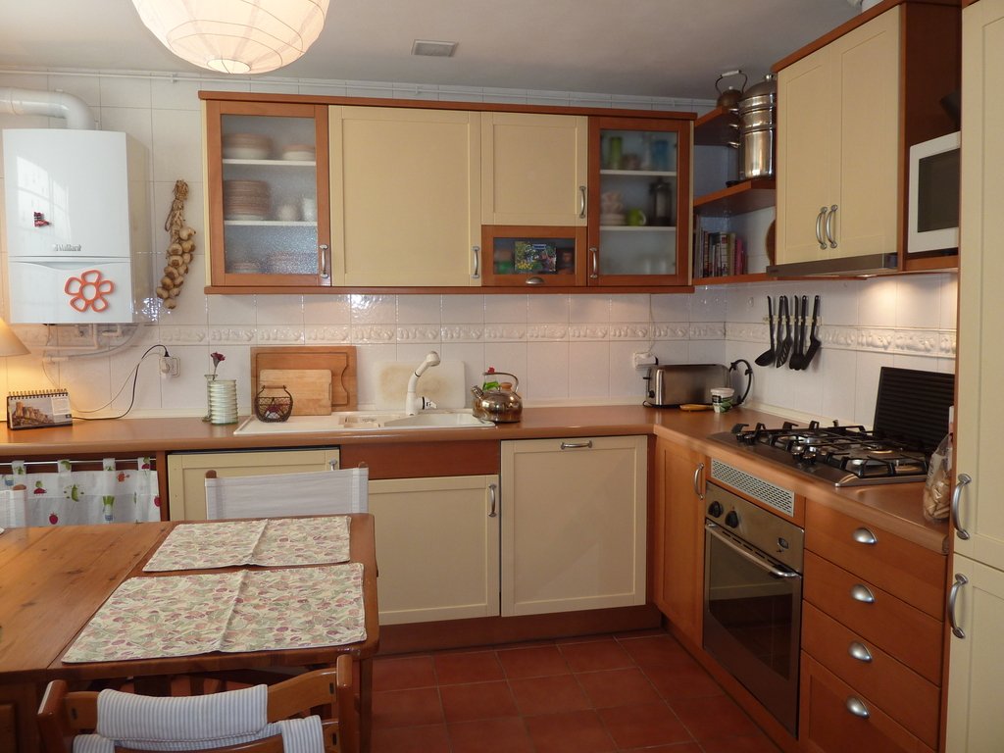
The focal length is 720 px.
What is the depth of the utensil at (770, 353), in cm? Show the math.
Edge pixels: (771, 298), (757, 365)
Real span ≈ 28.7 cm
Span in the image = √((771 - 757)² + (365 - 298)²) = 68 px
Depth = focal length × real span / span in the image = 720 × 28.7 / 68 = 303.9 cm
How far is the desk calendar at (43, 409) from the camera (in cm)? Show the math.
Edge pixels: (7, 412), (70, 407)
Real span ≈ 25.7 cm
Span in the image = √((70 - 7)² + (412 - 407)²) = 63 px
Depth = focal length × real span / span in the image = 720 × 25.7 / 63 = 293.7 cm
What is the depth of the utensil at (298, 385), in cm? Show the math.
Edge pixels: (258, 383), (332, 383)
Real span ≈ 31.8 cm
Span in the image = 332 - 258 = 74 px
Depth = focal length × real span / span in the image = 720 × 31.8 / 74 = 309.4 cm
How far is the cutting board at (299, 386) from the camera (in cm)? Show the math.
Edge pixels: (258, 383), (332, 383)
Real span ≈ 31.6 cm
Span in the image = 332 - 258 = 74 px
Depth = focal length × real span / span in the image = 720 × 31.6 / 74 = 307.5 cm
